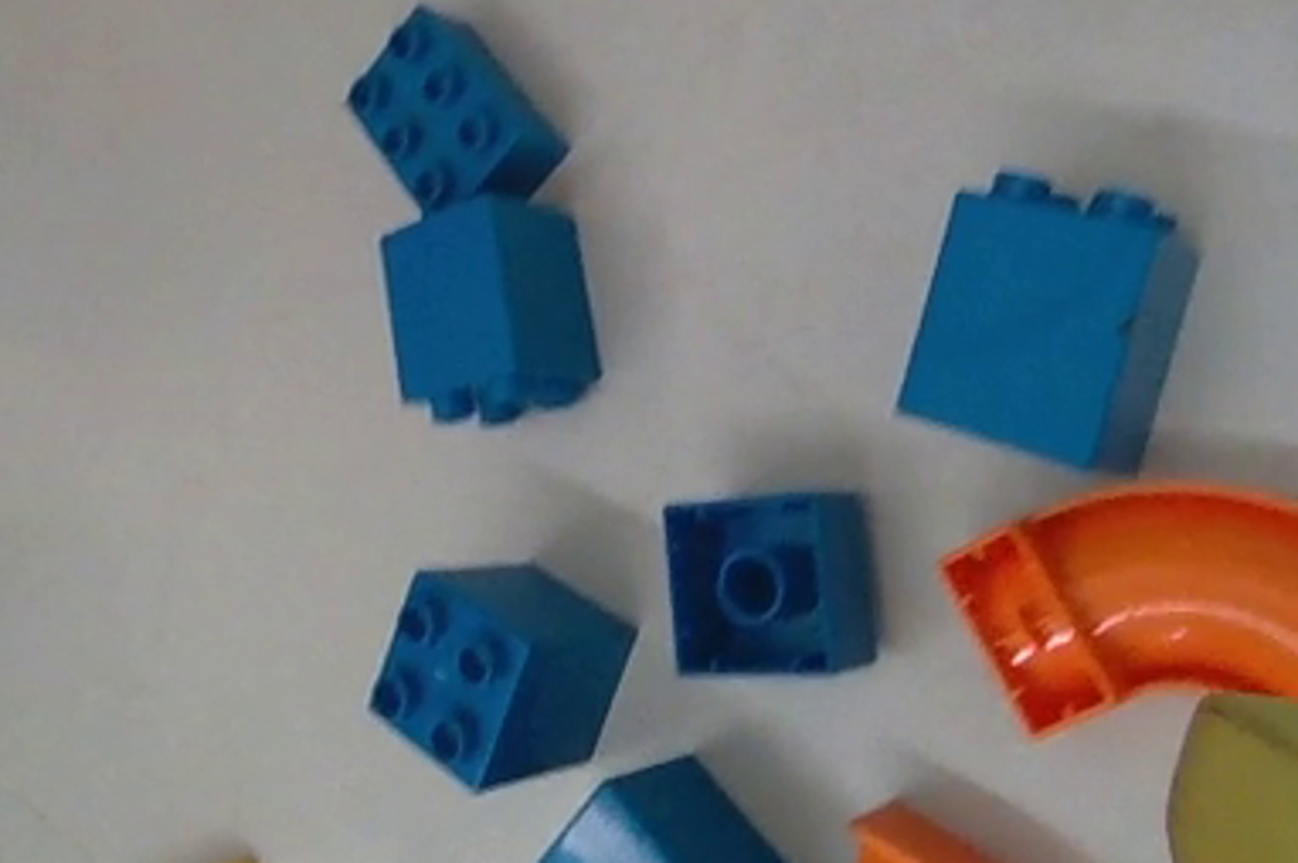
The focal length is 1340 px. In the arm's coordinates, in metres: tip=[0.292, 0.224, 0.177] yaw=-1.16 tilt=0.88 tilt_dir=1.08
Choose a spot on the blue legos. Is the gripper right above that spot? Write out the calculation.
Blue legos: pixel (494, 310)
Spot straight below the gripper: (1077, 626)
Gap right in the image ~ -0.105 m
Gap up in the image ~ 0.059 m
Image right, in the arm's axes = (cos(yaw), sin(yaw)) = (cos(-1.16), sin(-1.16)) = (0.399, -0.917)
Image up, in the arm's axes = (-sin(yaw), cos(yaw)) = (0.917, 0.399)
Move = gap right * image right + gap up * image up = -0.105 * (0.399, -0.917) + 0.059 * (0.917, 0.399) = (0.012, 0.120) m
Target = tip + move = (0.292, 0.224) + (0.012, 0.120) = (0.304, 0.344) m
Length of the move = sqrt(0.012**2 + 0.120**2) = 0.121 m
Lined up (within 0.02 m)? 0.121 >= 0.02, so no
